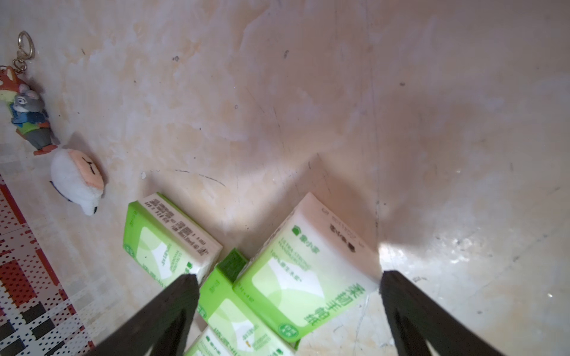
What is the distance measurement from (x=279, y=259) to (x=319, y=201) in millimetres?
39

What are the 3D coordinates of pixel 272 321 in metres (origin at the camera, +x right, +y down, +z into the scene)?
(-0.007, 0.082, 0.121)

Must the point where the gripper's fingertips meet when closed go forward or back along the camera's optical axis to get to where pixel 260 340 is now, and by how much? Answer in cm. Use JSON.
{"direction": "forward", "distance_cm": 3.5}

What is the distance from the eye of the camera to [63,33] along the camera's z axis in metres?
0.17

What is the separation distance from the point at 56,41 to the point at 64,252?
27.6 centimetres

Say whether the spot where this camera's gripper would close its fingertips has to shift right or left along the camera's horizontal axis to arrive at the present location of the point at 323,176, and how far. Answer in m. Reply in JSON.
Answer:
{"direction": "right", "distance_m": 0.022}

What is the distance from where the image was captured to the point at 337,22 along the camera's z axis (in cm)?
9.5

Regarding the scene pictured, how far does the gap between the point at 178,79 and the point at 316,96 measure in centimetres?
9.8

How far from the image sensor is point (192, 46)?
4.98 inches

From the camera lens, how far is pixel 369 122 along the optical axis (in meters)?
0.10

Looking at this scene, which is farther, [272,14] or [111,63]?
[111,63]

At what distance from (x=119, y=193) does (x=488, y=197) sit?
11.01 inches

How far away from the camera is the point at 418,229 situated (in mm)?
104

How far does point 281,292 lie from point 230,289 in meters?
0.04

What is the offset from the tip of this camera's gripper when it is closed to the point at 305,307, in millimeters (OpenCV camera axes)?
(11, 17, 14)

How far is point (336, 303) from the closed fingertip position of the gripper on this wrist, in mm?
28

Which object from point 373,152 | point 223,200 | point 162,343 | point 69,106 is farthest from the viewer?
point 69,106

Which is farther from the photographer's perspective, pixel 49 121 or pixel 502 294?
pixel 49 121

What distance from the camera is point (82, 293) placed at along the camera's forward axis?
0.31m

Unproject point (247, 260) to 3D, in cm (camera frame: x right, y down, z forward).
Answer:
(-2.8, 5.9, 14.9)

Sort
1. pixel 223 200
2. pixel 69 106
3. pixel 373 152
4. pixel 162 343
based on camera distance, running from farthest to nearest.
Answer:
pixel 69 106, pixel 223 200, pixel 373 152, pixel 162 343

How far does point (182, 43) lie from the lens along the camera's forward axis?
129 mm

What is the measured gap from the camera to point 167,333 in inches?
3.20

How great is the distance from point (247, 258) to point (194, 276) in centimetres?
6.4

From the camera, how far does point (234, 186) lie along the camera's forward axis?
5.65 inches

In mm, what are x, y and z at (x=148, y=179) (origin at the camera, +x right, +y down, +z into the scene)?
(-121, 3, 177)

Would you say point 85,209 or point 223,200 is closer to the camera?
point 223,200
